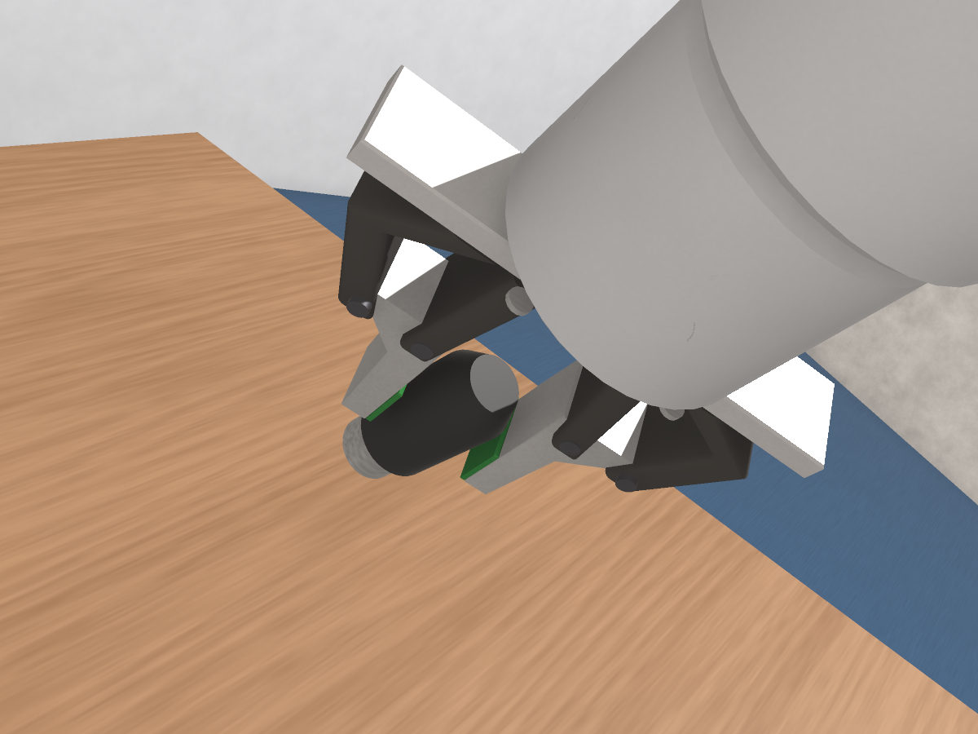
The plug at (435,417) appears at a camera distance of 25 cm.
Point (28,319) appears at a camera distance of 43 cm.
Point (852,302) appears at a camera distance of 17 cm.
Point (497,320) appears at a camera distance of 21 cm.
